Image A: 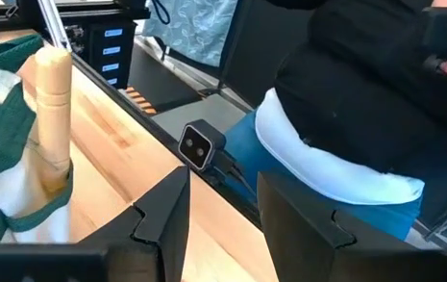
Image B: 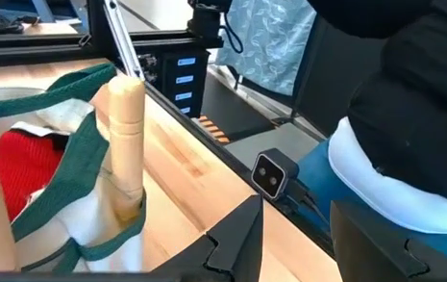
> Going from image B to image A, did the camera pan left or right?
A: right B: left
A: right
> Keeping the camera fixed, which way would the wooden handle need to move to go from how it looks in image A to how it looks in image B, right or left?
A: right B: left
A: right
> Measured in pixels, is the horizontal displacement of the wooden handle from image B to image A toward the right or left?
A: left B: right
A: left
